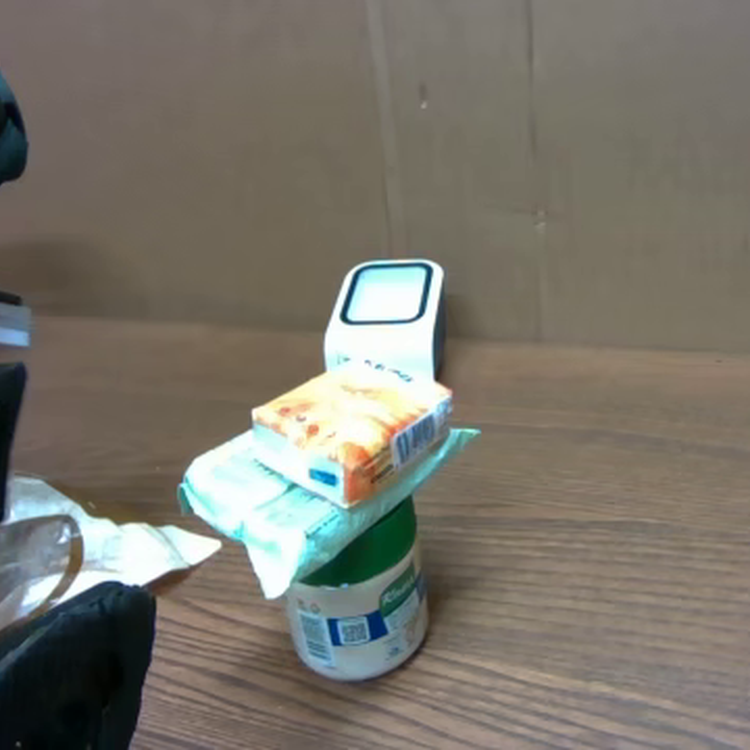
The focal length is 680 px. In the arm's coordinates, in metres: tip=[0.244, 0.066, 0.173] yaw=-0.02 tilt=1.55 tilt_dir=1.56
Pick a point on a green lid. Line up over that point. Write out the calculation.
Green lid: pixel (382, 544)
Going straight down, the gripper lands: below the picture
Offset right in the picture ≈ -0.050 m
Offset up in the picture ≈ 0.157 m
Picture right, in the arm's axes = (cos(yaw), sin(yaw)) = (cos(-0.02), sin(-0.02)) = (1.000, -0.020)
Picture up, in the arm's axes = (-sin(yaw), cos(yaw)) = (0.020, 1.000)
Move = offset right × picture right + offset up × picture up = -0.050 × (1.000, -0.020) + 0.157 × (0.020, 1.000) = (-0.047, 0.158) m
New position = tip + move = (0.244, 0.066) + (-0.047, 0.158) = (0.197, 0.224) m
Distance to move = √((-0.047)² + 0.158²) = 0.165 m
Already lined up (within 0.02 m)? 0.165 ≥ 0.02, so no
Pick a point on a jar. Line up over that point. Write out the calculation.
Jar: pixel (359, 601)
Going straight down, the gripper lands: below the picture
Offset right in the picture ≈ -0.061 m
Offset up in the picture ≈ 0.147 m
Picture right, in the arm's axes = (cos(yaw), sin(yaw)) = (cos(-0.02), sin(-0.02)) = (1.000, -0.020)
Picture up, in the arm's axes = (-sin(yaw), cos(yaw)) = (0.020, 1.000)
Move = offset right × picture right + offset up × picture up = -0.061 × (1.000, -0.020) + 0.147 × (0.020, 1.000) = (-0.058, 0.148) m
New position = tip + move = (0.244, 0.066) + (-0.058, 0.148) = (0.186, 0.214) m
Distance to move = √((-0.058)² + 0.148²) = 0.159 m
Already lined up (within 0.02 m)? 0.159 ≥ 0.02, so no
